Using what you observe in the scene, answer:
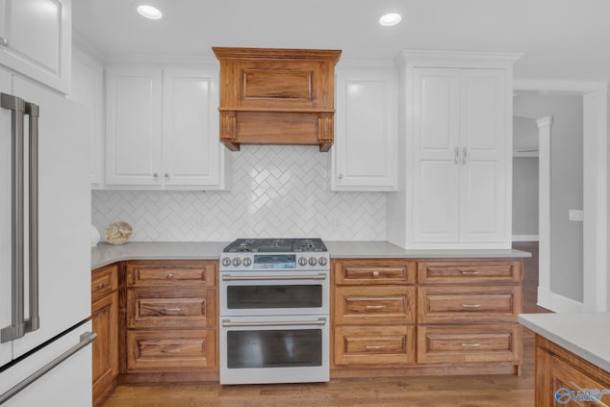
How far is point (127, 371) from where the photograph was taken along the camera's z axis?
236cm

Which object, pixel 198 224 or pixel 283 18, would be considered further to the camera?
pixel 198 224

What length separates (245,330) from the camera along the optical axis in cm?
233

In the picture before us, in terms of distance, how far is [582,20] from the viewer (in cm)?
213

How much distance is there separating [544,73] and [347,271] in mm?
2538

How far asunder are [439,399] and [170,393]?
1815 mm

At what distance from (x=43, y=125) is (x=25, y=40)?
40 cm

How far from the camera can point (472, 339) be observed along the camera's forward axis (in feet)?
8.06

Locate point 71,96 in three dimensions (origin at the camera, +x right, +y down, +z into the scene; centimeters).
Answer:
(-157, -72, 226)

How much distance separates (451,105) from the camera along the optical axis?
2.62 meters

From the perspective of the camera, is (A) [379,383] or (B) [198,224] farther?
(B) [198,224]

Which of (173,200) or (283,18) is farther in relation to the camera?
(173,200)

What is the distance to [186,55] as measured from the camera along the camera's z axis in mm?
2639

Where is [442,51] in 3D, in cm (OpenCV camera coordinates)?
(105, -116, 256)

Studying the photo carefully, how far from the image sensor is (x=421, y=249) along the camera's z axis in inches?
103

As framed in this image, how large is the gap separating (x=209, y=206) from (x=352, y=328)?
161 cm

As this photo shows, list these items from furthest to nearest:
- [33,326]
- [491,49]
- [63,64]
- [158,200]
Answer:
[158,200]
[491,49]
[63,64]
[33,326]

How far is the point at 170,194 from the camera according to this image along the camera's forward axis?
9.87ft

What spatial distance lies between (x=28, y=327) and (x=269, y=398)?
5.18 feet

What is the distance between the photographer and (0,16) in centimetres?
119

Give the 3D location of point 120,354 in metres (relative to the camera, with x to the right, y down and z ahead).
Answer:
(-1.29, 1.06, 2.35)

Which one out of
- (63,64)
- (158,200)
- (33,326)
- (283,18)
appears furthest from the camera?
(158,200)

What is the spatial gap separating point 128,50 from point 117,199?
1.25m
